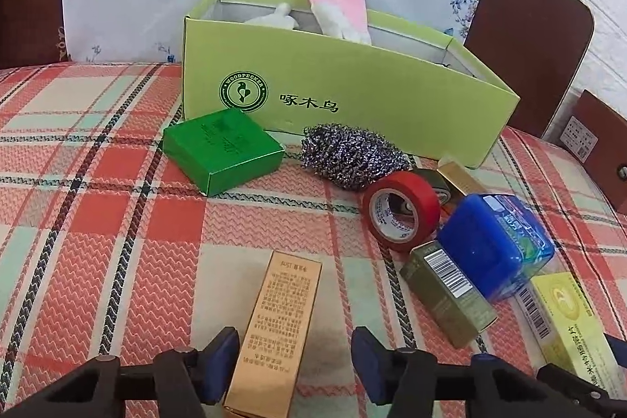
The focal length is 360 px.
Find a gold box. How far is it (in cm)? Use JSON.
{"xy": [274, 340], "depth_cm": 13.5}
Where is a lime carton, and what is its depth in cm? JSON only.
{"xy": [349, 84], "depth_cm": 24.7}
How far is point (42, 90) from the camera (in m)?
0.274
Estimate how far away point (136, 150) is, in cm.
23.7
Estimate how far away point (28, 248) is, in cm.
16.8
